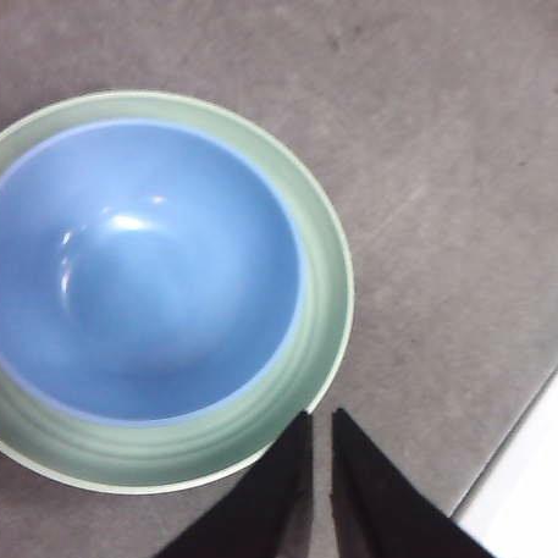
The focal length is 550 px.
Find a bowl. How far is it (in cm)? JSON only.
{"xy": [132, 270], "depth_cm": 29.1}
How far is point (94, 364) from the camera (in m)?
0.27
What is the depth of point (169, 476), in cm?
26.2
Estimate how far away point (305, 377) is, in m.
0.30
